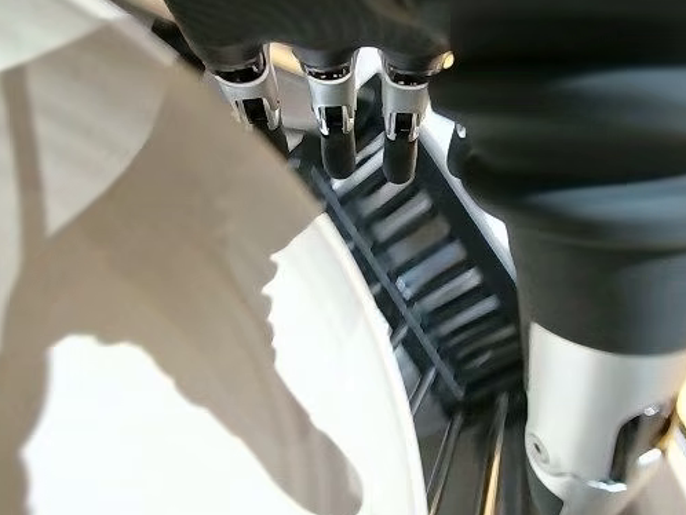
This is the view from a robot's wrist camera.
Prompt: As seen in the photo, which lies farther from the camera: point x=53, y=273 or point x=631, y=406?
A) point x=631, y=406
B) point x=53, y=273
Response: B

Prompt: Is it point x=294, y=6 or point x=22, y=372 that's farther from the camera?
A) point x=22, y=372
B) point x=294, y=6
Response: A

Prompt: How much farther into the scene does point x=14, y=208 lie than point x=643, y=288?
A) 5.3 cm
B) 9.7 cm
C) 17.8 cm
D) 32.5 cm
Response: A

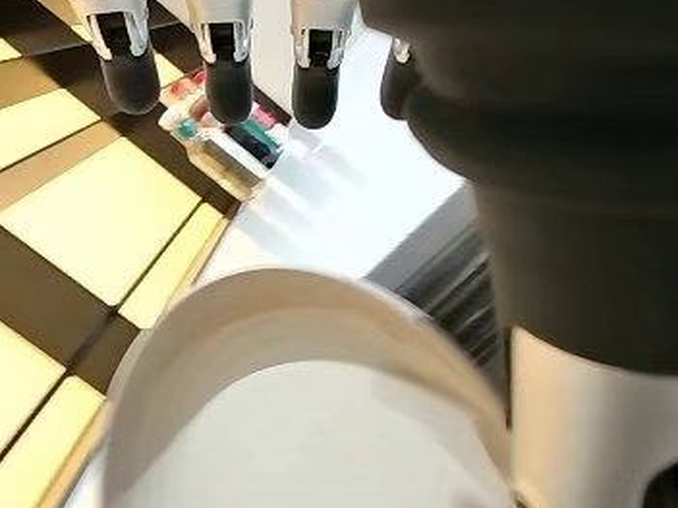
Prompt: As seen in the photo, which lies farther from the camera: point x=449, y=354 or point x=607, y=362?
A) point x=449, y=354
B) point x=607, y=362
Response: A

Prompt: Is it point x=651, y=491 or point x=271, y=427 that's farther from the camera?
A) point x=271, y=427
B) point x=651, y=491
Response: A

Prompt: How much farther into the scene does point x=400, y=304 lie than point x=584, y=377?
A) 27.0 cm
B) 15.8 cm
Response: B

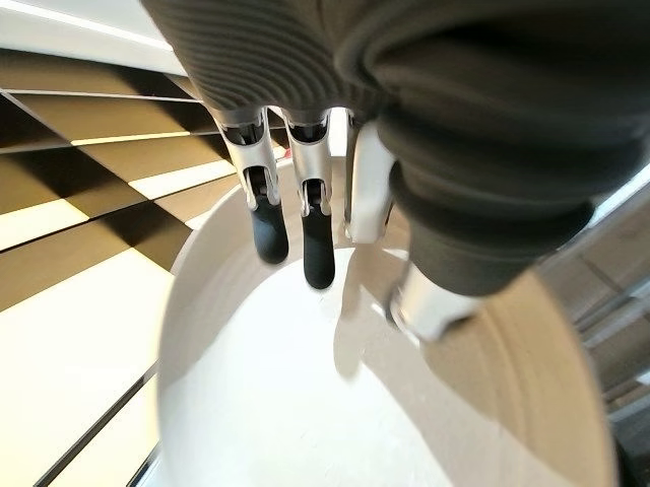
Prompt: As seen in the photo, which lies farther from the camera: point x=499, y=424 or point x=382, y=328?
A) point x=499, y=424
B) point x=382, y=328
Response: B

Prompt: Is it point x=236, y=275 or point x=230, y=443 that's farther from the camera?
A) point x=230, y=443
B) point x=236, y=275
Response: B

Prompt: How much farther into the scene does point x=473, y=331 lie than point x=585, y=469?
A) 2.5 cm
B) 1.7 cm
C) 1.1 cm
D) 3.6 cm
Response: D

